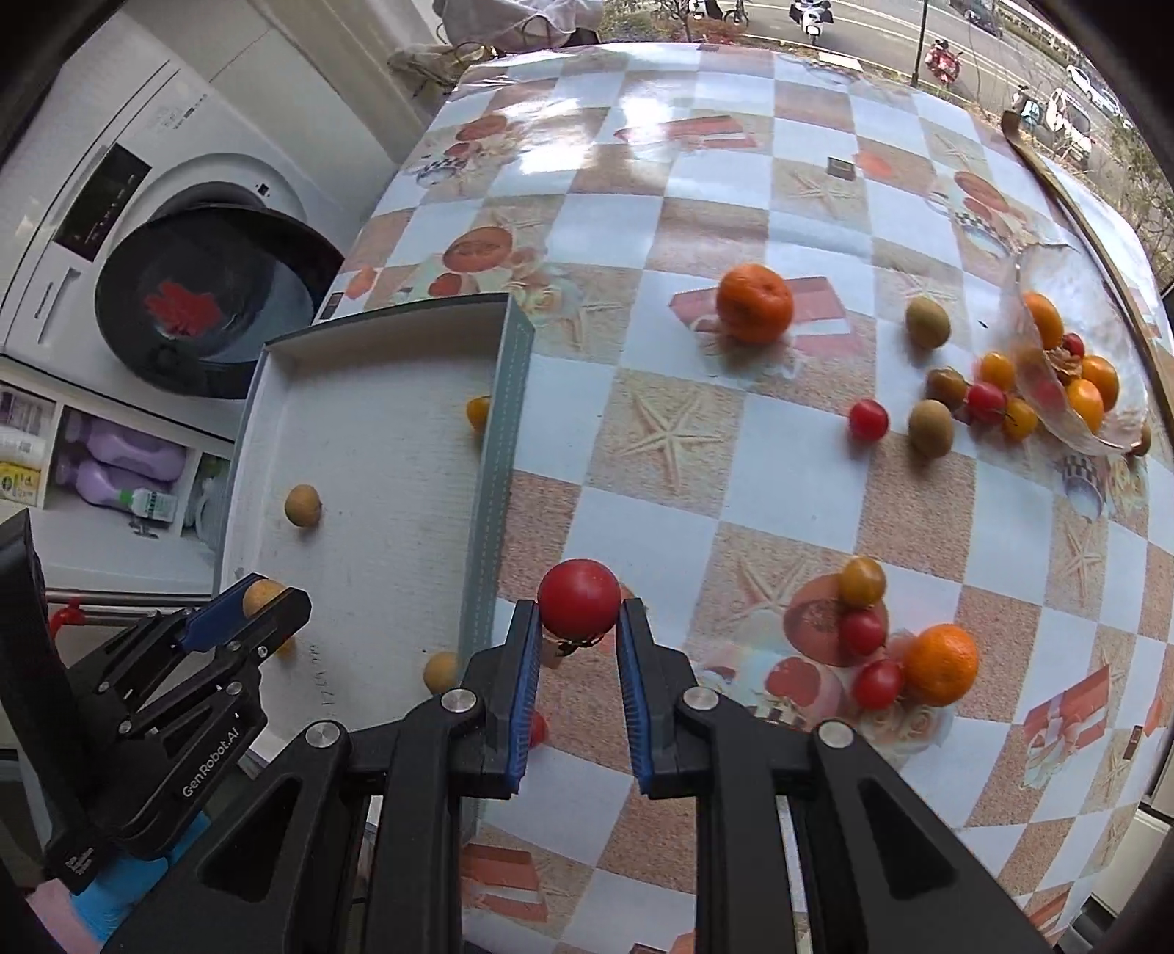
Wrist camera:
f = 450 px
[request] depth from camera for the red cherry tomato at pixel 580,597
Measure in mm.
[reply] It's 113 millimetres away.
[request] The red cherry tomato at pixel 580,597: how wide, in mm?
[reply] I'd say 22 millimetres.
